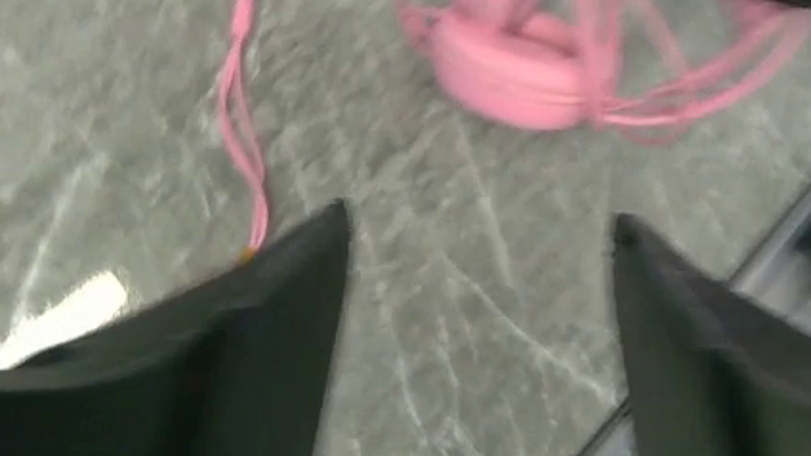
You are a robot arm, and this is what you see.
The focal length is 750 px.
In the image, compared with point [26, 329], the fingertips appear higher.
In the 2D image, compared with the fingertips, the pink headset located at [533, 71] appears higher.
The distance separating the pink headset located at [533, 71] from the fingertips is 253 millimeters.
